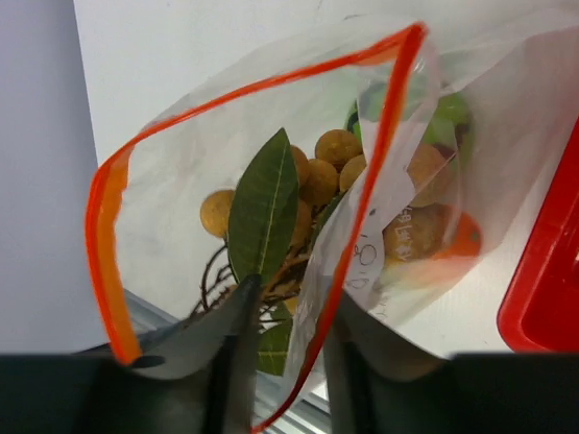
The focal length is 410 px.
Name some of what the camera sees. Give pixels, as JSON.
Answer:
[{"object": "green leaf", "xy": [265, 220]}, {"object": "zipper", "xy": [102, 246]}, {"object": "round green fruit", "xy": [447, 109]}]

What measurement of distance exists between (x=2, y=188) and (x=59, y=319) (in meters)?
0.255

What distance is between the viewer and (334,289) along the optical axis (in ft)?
0.401

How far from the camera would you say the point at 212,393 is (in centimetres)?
6.0

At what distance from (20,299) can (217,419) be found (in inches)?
30.22

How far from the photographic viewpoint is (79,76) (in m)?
0.689

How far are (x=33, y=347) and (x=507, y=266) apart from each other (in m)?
0.764

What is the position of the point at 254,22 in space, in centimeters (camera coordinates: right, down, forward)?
(-3.4, -18.7, 39.6)

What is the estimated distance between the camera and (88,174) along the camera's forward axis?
72.9cm

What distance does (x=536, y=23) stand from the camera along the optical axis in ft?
0.807

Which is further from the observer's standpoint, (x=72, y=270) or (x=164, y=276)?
(x=72, y=270)

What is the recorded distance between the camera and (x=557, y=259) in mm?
202

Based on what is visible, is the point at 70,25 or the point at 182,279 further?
the point at 70,25

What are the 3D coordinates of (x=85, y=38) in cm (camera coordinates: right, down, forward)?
(-31.3, -27.4, 63.2)

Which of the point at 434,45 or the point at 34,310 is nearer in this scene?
the point at 434,45

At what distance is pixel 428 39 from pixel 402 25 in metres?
0.023

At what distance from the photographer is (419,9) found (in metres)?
0.291

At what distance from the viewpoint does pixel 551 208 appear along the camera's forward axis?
0.194 metres
